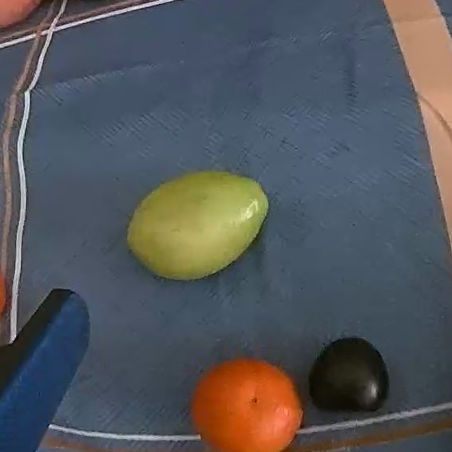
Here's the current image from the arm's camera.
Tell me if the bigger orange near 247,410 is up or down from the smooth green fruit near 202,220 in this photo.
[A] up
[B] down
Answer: B
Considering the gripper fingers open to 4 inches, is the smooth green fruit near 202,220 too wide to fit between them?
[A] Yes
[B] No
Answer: B
